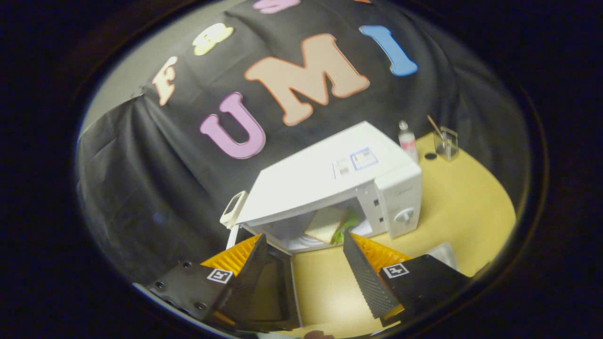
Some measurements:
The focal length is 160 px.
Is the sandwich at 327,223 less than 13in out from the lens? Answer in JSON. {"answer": false}
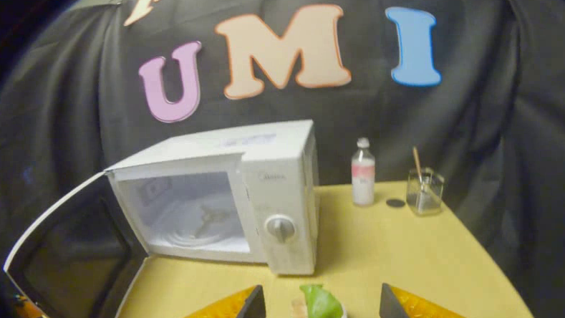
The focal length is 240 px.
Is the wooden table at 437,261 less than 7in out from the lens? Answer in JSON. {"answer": false}
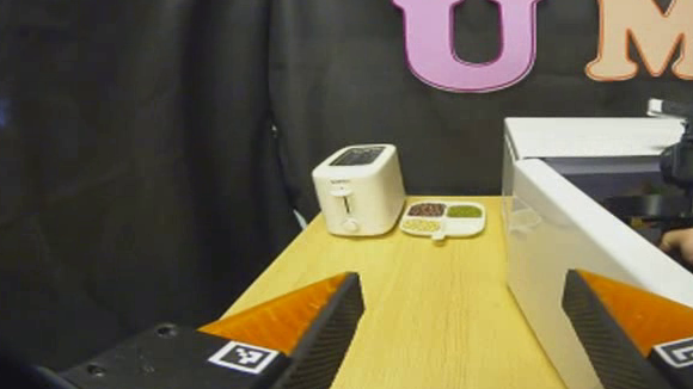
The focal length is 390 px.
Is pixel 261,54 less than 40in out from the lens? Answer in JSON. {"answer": true}
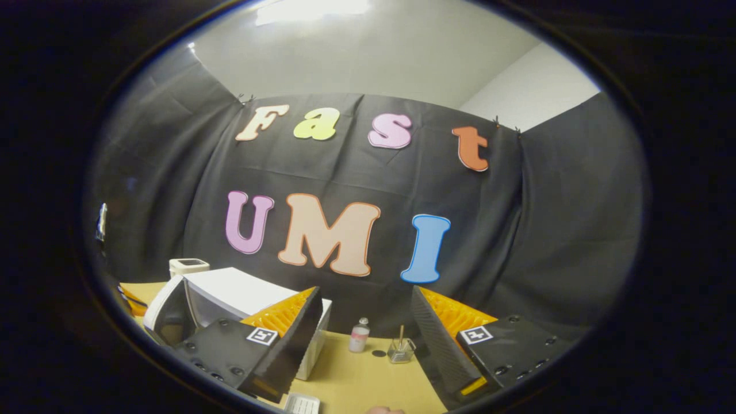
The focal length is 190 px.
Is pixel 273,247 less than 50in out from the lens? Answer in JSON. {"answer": true}
